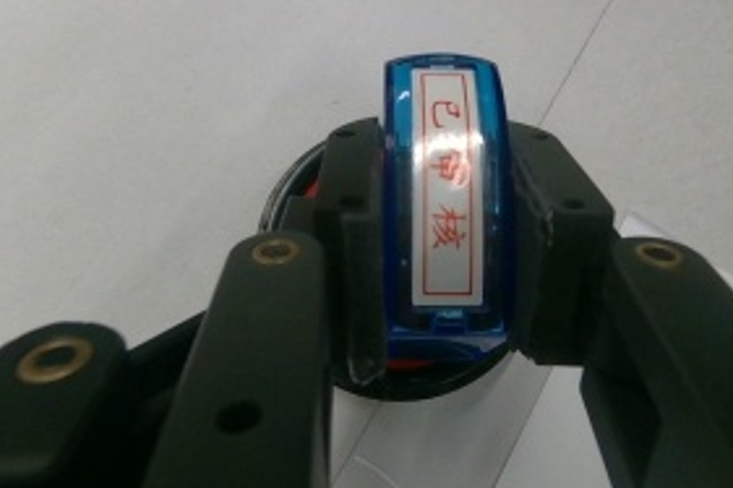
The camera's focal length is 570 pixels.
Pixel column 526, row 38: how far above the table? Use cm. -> 0.0
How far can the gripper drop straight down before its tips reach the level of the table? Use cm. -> 4.4
